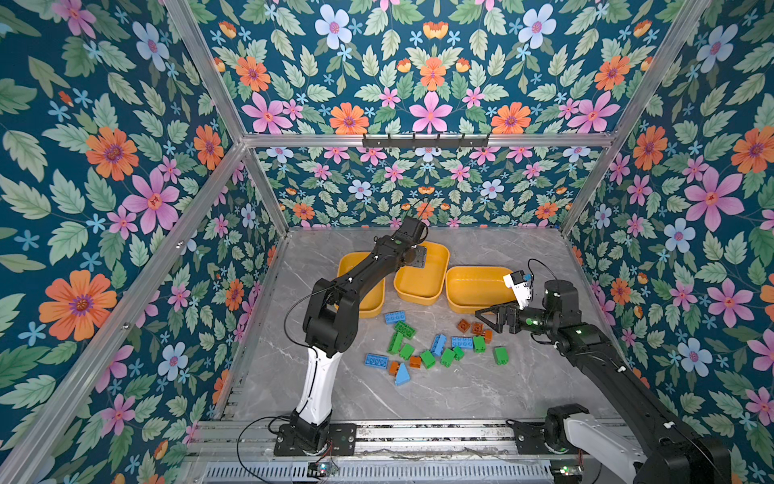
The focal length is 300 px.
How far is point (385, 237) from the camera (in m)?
0.739
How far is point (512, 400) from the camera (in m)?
0.816
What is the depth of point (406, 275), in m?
1.082
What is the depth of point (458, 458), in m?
0.727
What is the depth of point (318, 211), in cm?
118.9
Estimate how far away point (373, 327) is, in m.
0.952
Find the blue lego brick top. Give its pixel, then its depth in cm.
(393, 318), 95.6 cm
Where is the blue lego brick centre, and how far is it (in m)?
(438, 344), 0.881 m
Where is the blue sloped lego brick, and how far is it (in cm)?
(402, 377), 83.0 cm
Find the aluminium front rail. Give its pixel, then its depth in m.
(439, 451), 0.738 m
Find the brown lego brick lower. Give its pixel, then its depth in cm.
(415, 361), 87.5 cm
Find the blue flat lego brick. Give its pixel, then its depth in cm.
(462, 342), 89.8 cm
